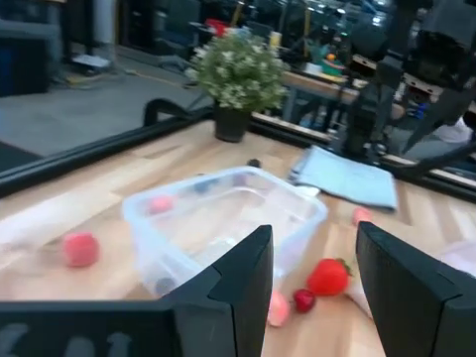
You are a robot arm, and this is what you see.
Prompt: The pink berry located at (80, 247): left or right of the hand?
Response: Left, that's it.

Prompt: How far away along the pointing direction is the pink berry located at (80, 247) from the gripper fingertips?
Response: 6.1 in from the fingertips.

